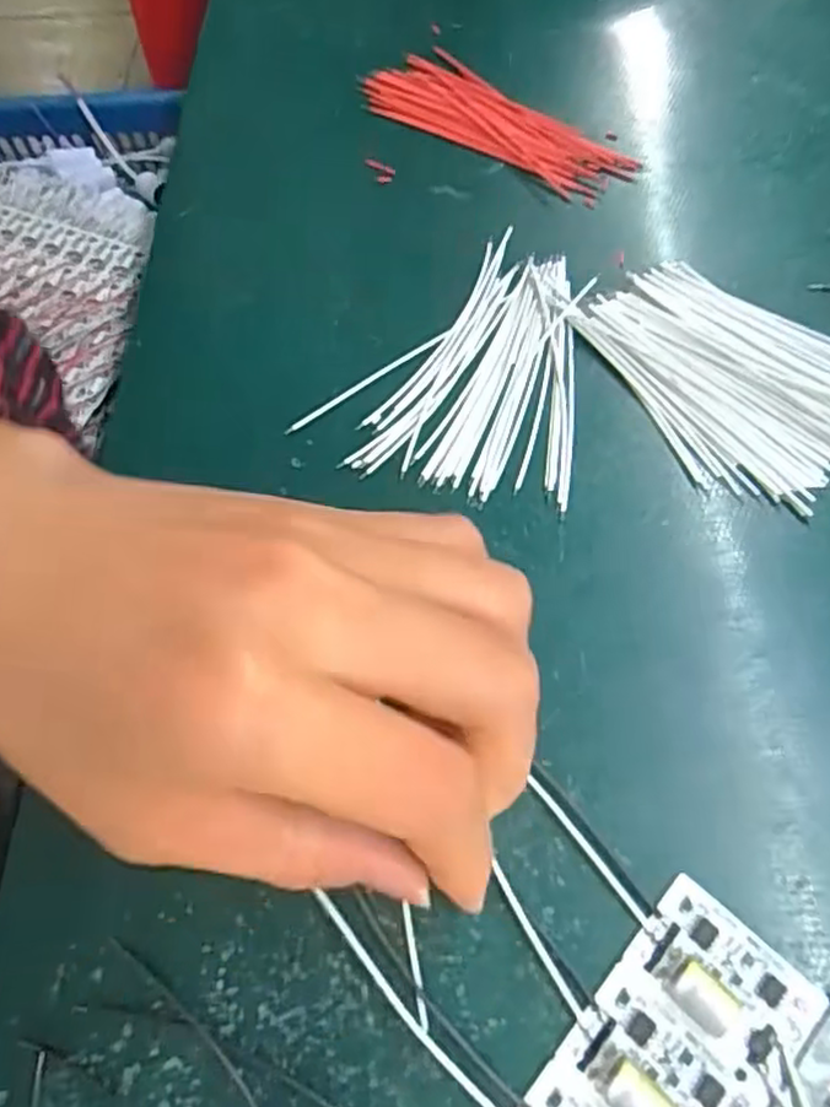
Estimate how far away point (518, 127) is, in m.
0.29
